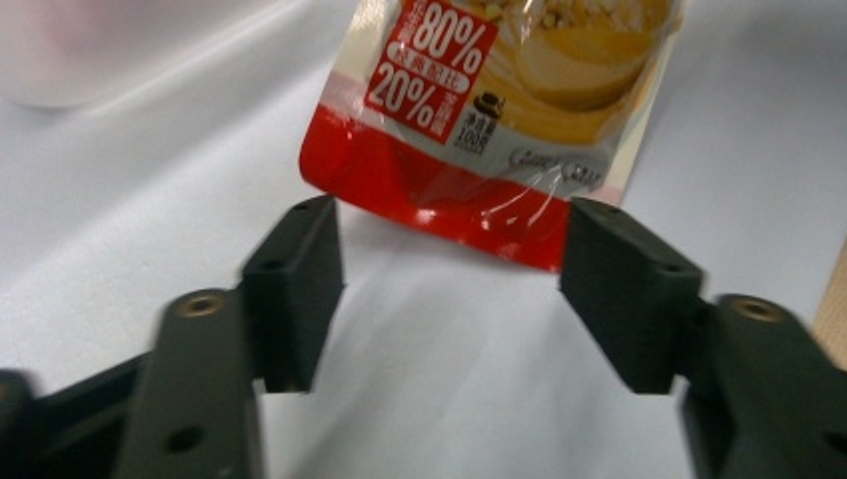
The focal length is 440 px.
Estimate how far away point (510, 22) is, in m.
0.117
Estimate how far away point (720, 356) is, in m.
0.064
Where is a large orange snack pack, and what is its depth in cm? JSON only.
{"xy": [480, 118], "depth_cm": 12.3}
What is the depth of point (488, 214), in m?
0.130
